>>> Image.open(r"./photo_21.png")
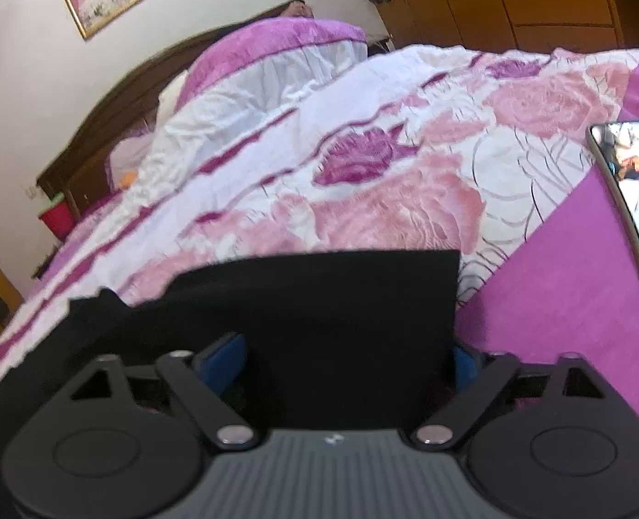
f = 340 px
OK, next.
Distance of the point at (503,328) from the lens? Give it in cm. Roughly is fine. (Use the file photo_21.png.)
Approx. 12 centimetres
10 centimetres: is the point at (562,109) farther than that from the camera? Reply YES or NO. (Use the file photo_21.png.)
YES
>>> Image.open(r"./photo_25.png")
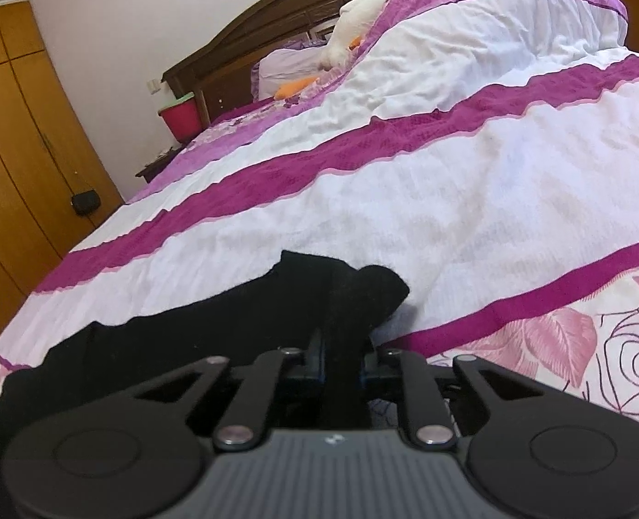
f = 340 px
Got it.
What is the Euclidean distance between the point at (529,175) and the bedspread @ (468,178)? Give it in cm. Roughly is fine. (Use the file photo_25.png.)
Approx. 5 centimetres
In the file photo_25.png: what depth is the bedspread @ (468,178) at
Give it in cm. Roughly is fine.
Approx. 22 centimetres
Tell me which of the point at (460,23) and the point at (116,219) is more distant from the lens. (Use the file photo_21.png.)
The point at (460,23)
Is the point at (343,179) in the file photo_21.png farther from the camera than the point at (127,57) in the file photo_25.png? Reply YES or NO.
NO
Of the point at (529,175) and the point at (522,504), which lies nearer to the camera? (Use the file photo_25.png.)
The point at (522,504)
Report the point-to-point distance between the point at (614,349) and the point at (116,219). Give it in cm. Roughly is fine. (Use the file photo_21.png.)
Approx. 92 centimetres
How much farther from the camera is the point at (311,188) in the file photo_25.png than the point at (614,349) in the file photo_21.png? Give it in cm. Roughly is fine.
23 centimetres
